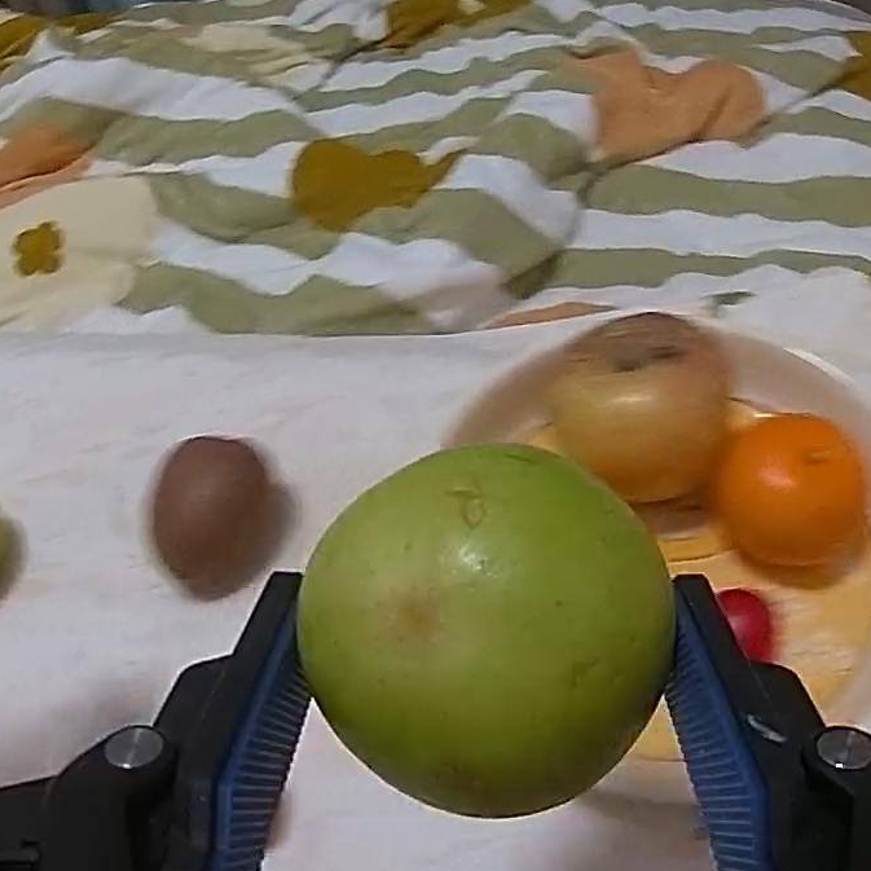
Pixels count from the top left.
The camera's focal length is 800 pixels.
(1) Which is it for the brown kiwi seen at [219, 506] to reach the large green apple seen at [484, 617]: farther from the camera, or closer to it?
Solution: Closer
(2) For the large green apple to end up at the brown kiwi, does it shift right or left?
Solution: Left
(3) Is the large green apple narrow enough for the robot's fingers, which open to 2.3 cm? (yes/no)
Solution: No
